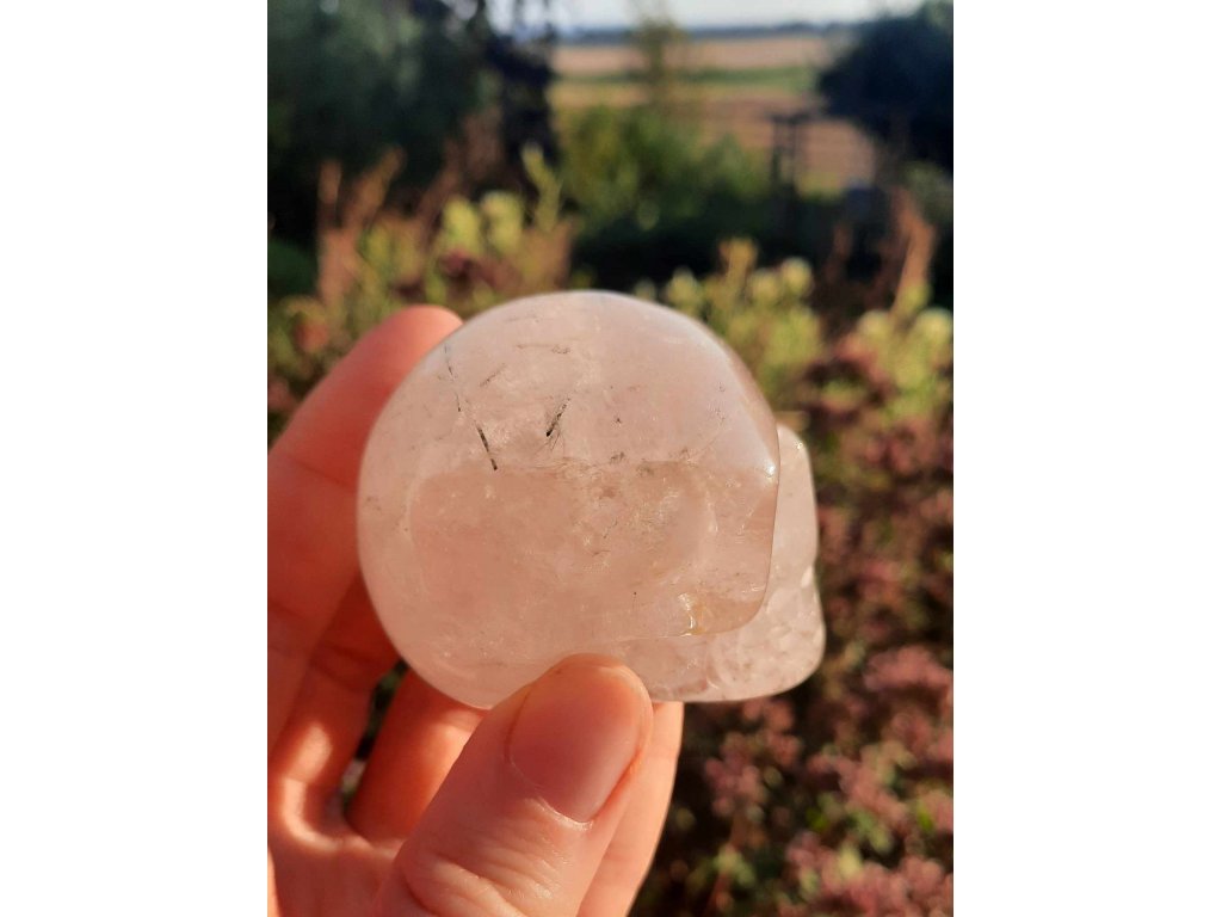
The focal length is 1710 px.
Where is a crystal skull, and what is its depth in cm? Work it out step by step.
Position in the image: (590, 505)
Edges: (365, 461), (813, 553)
Size in pixels = √((813 − 365)² + (553 − 461)²) = 457 px
Actual size ≈ 4.8 cm
Depth = focal length × actual size ÷ size in pixels = 1710 × 4.8 ÷ 457 = 18.0 cm
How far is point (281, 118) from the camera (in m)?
0.262
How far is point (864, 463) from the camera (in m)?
0.265
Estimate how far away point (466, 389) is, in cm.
18.1
